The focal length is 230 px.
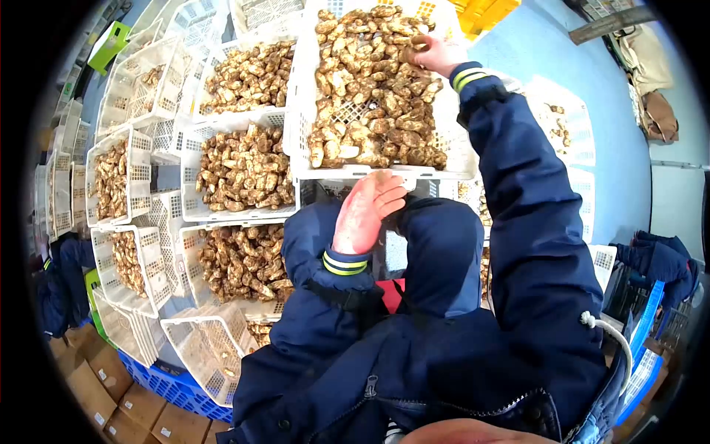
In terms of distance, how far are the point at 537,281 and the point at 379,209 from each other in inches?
10.25

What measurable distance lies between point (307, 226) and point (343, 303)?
14.1 cm

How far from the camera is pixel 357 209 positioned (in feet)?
0.99

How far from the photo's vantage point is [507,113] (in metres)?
0.23

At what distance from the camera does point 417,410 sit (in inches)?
5.22

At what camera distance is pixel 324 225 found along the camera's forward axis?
0.37 m

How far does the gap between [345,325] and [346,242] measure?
0.13 meters

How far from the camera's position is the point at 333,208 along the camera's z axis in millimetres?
381

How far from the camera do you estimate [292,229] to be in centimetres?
38.5

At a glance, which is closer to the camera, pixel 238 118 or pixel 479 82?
pixel 479 82

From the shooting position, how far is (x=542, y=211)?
213 millimetres

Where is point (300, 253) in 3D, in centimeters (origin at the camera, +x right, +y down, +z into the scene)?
(-12.0, 5.3, 36.8)

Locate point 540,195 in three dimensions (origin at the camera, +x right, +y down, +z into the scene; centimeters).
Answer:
(20.0, -3.1, 21.5)

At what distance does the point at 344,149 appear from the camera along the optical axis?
46.1 cm

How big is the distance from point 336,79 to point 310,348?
52.1cm

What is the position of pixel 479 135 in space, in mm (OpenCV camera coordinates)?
(153, -123, 280)

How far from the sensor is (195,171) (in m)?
0.65

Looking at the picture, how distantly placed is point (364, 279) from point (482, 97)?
0.32m

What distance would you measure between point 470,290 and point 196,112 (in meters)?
1.00
